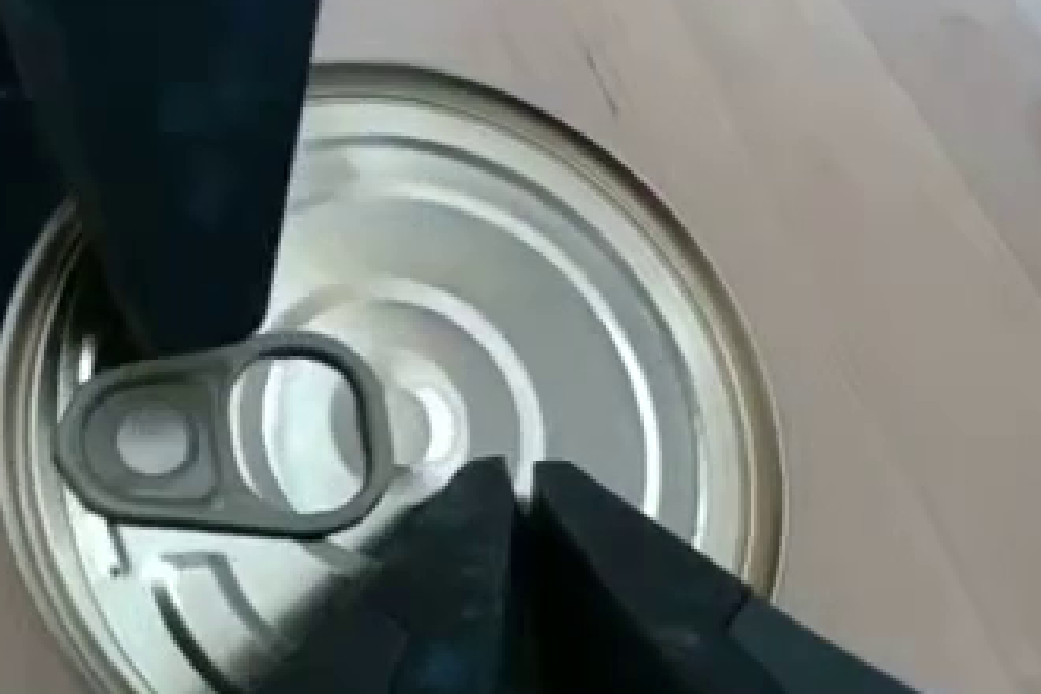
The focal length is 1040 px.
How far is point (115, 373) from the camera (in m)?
0.106
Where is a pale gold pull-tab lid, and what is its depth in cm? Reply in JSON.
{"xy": [146, 462], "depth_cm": 10.4}
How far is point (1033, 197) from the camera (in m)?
0.186
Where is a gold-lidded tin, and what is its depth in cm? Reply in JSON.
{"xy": [490, 263], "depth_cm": 12.1}
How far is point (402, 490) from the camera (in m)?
0.111
